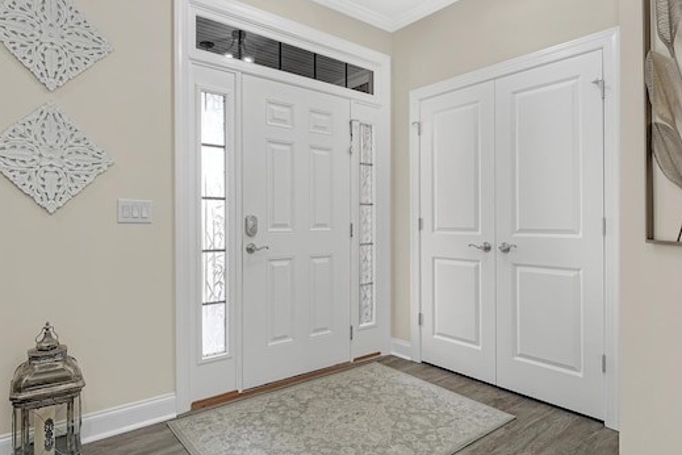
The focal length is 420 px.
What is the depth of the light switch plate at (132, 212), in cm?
224.8
